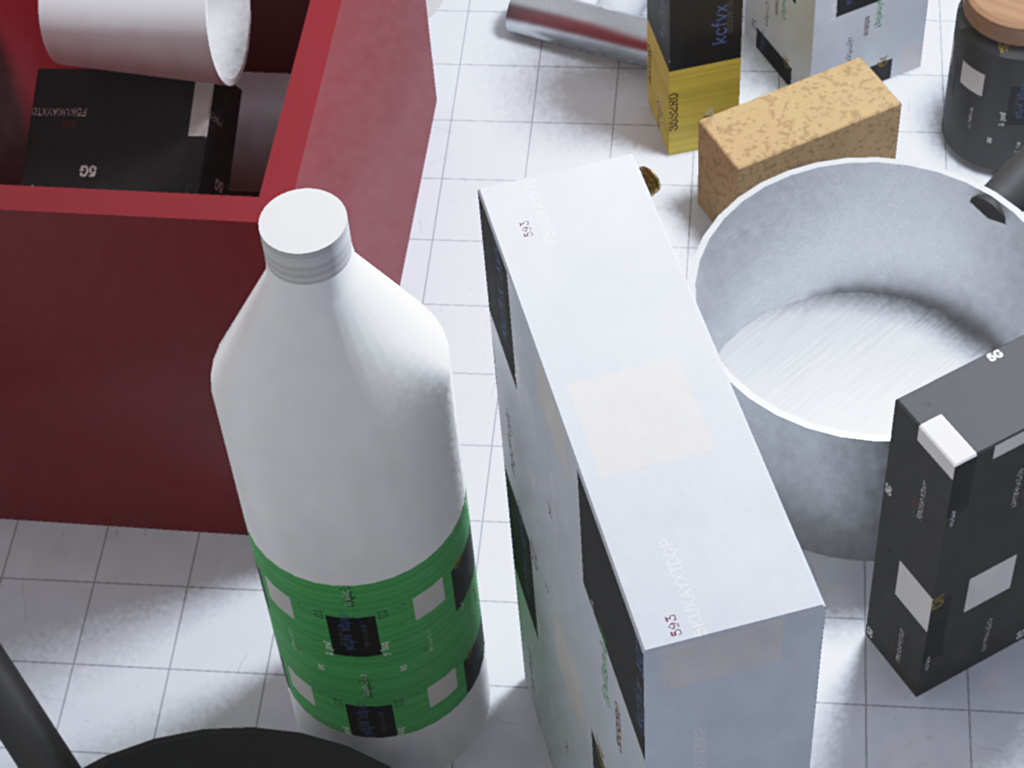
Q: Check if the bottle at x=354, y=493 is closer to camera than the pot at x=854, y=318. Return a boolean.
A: true
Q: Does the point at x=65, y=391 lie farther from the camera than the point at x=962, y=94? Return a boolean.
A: false
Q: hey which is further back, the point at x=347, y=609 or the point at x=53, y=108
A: the point at x=53, y=108
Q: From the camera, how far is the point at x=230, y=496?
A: approximately 40.2in
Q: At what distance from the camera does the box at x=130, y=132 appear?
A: approximately 40.8in
